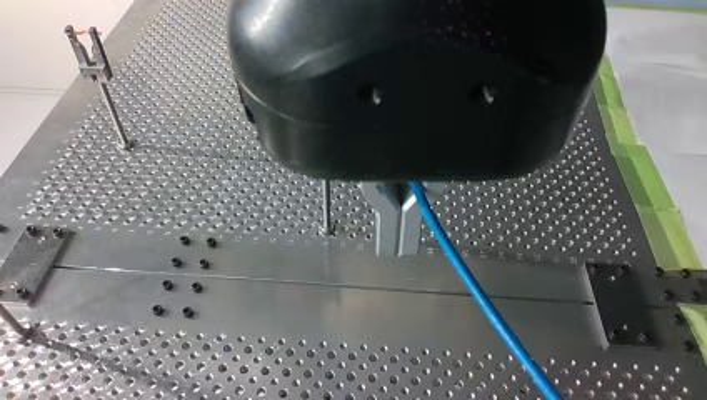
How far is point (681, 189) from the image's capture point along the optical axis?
654mm

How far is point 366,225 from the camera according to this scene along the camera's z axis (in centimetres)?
59.7

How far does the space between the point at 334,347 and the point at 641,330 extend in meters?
0.31

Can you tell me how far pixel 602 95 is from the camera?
78.7cm

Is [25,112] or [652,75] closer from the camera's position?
[652,75]

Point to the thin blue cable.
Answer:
(479, 295)

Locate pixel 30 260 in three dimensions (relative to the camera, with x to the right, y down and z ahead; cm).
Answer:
(-35.1, 5.3, 54.6)

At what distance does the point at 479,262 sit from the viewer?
22.24 inches

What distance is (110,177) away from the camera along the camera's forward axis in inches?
25.20

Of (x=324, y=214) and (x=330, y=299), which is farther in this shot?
(x=324, y=214)

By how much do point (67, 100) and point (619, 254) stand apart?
76.9cm

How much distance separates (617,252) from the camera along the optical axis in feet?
1.90

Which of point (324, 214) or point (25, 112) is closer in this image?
point (324, 214)

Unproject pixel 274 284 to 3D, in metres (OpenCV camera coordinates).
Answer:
(-0.089, 0.078, 0.538)

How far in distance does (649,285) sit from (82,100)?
2.562 feet

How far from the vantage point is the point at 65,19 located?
1645mm

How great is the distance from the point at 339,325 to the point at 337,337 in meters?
0.01

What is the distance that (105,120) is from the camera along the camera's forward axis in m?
0.71
